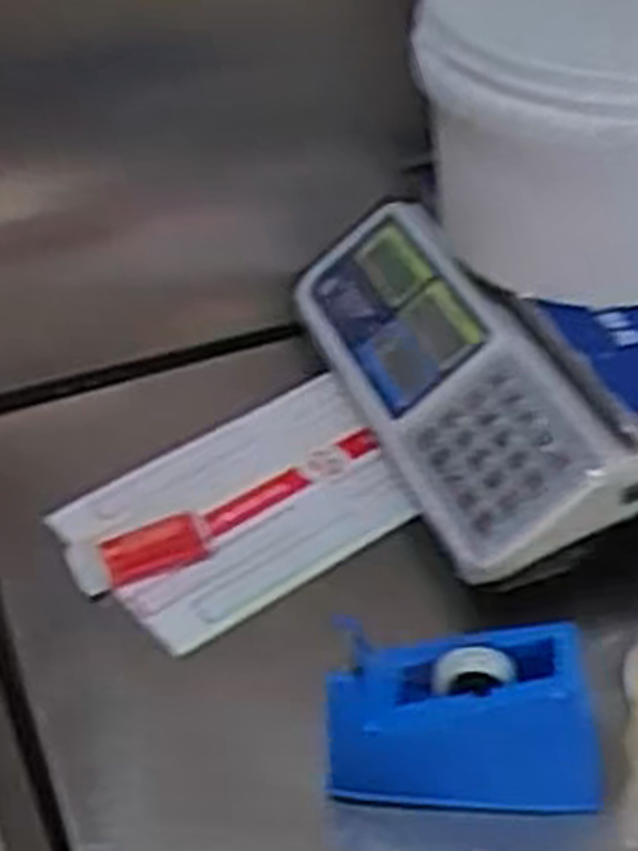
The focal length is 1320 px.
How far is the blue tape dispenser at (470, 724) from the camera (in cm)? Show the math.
Endpoints: (326, 717), (597, 718)
Physical size ≈ 14.0 cm
Size in the image = √((597 − 326)² + (718 − 717)²) = 271 px
Distance from the camera = focal length × physical size / size in the image = 1320 × 14.0 / 271 = 68.2 cm
